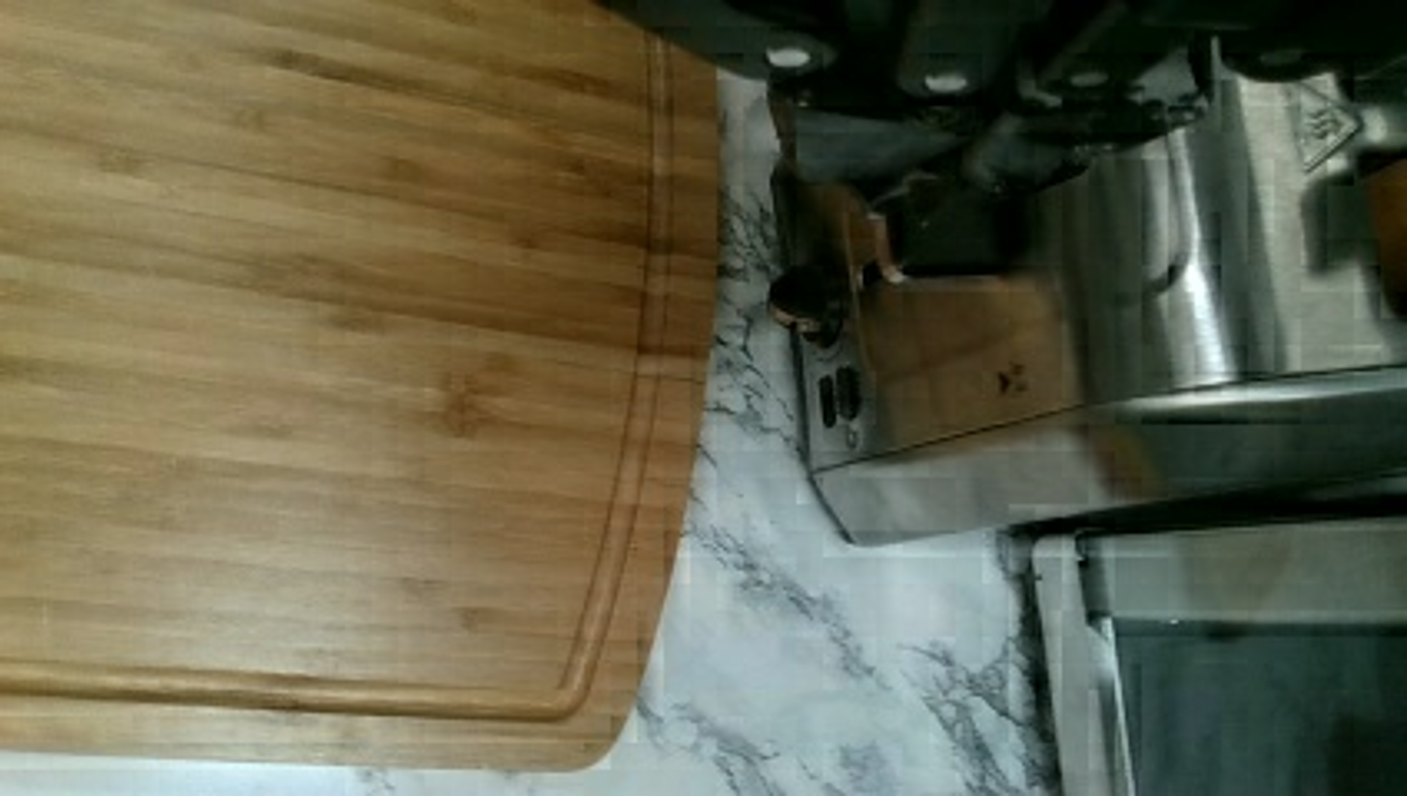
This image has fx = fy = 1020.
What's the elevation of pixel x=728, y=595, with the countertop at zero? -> roughly 0.0 centimeters
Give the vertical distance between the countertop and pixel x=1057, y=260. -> roughly 16.2 centimeters
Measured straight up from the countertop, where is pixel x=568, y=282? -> roughly 1.9 centimeters
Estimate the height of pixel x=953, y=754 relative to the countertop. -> roughly 0.0 centimeters
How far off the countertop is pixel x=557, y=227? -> roughly 1.9 centimeters
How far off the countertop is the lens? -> roughly 34.9 centimeters
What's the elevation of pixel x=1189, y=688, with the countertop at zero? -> roughly 5.3 centimeters
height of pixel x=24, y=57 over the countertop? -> roughly 1.8 centimeters
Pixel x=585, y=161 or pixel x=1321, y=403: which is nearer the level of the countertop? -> pixel x=585, y=161
